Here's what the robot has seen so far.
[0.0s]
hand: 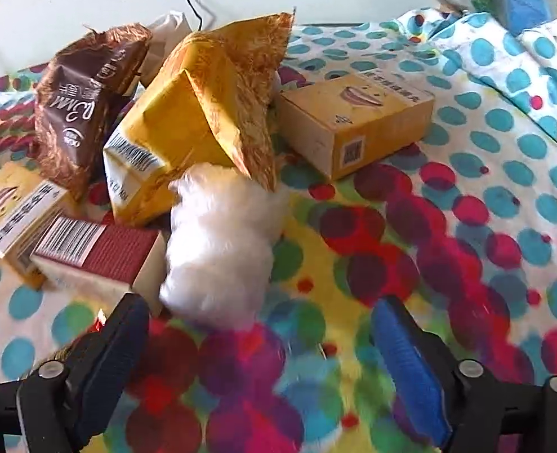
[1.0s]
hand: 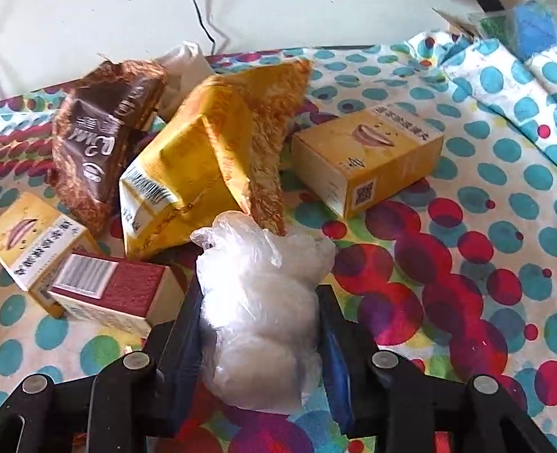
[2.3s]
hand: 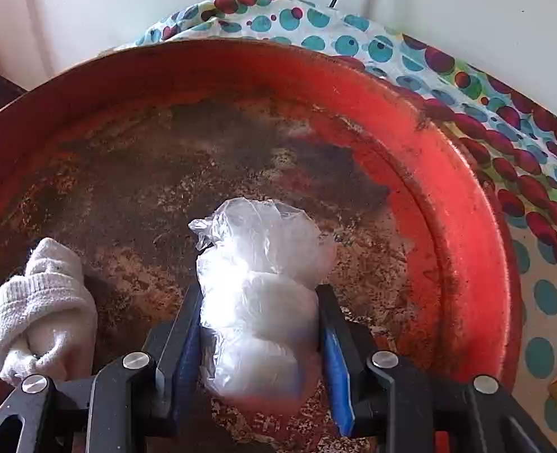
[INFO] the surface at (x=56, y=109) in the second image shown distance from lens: 355 mm
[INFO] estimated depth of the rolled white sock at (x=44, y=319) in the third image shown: 106 mm
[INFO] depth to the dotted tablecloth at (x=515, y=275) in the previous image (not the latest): 159 mm
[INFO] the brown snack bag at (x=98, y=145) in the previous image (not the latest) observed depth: 200 mm
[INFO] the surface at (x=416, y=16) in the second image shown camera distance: 359 mm
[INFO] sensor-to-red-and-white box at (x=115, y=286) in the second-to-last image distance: 144 mm
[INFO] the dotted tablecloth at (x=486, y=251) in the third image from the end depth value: 150 mm
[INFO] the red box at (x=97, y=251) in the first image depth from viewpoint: 129 mm
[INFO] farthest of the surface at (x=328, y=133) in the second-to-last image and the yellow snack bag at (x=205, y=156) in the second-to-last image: the surface at (x=328, y=133) in the second-to-last image
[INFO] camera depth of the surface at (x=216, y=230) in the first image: 123 mm
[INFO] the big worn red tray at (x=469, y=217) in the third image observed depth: 160 mm
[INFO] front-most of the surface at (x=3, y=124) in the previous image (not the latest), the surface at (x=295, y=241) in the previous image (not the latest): the surface at (x=295, y=241) in the previous image (not the latest)
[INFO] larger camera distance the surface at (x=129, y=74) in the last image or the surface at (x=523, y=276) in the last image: the surface at (x=129, y=74) in the last image
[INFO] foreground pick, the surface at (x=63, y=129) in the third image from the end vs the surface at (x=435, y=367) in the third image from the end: the surface at (x=435, y=367) in the third image from the end
